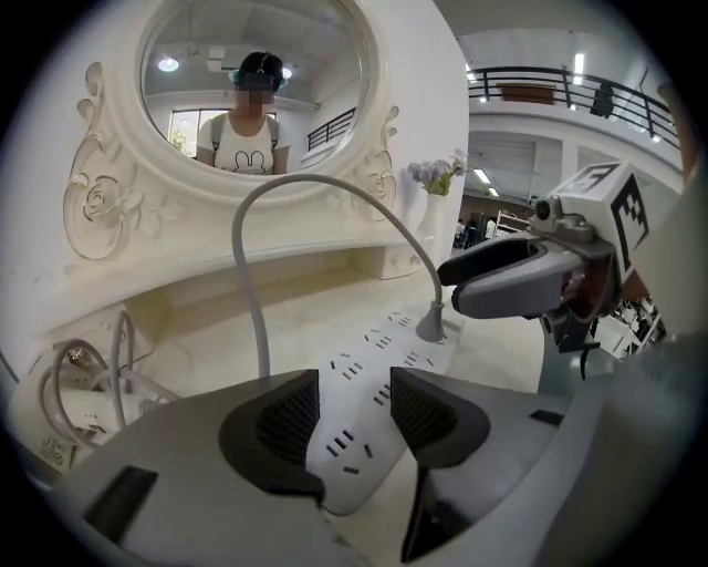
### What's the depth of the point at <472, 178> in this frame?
about 390.5 cm

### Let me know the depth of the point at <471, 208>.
about 435.7 cm

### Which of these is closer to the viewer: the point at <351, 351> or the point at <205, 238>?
the point at <351, 351>

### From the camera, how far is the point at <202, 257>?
about 13.9 cm

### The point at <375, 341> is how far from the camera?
about 17.7 cm

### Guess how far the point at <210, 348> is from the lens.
about 14.6 cm

